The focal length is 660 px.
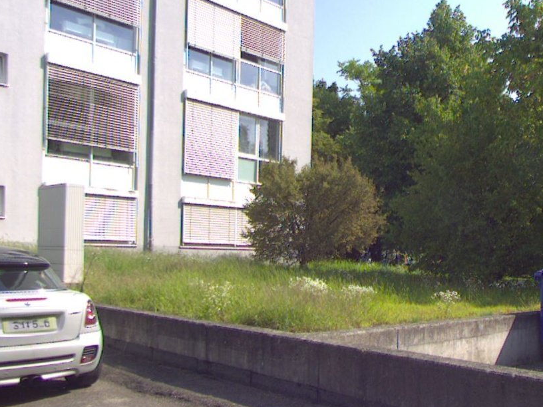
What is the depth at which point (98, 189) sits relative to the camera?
714 inches

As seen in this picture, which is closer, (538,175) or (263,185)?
(538,175)

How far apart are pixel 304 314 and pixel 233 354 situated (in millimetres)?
859

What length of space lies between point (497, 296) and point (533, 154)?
11.9ft

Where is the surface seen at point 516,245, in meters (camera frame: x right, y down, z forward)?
(5.59, 0.92, 14.64)

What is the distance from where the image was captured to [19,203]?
54.9 ft

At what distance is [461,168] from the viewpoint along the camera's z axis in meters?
14.4

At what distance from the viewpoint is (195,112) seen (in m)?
20.7

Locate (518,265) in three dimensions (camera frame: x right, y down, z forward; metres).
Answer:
(5.22, 1.26, 13.50)

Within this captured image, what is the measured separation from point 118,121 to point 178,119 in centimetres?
180

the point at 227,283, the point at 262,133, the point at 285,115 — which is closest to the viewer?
the point at 227,283

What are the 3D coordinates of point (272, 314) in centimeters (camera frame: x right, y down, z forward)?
(2, 115, 704)

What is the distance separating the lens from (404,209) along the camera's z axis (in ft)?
48.3

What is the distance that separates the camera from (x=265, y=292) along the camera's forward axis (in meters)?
8.62

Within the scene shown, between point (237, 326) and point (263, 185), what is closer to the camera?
point (237, 326)

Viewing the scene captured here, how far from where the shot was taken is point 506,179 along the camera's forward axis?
488 inches

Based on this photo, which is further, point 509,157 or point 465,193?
point 465,193

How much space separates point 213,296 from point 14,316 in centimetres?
250

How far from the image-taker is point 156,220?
19633mm

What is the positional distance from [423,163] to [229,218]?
8.16 metres

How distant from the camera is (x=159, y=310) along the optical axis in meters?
8.07

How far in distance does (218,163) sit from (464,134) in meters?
8.94

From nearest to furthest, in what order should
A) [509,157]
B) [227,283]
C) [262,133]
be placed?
[227,283]
[509,157]
[262,133]
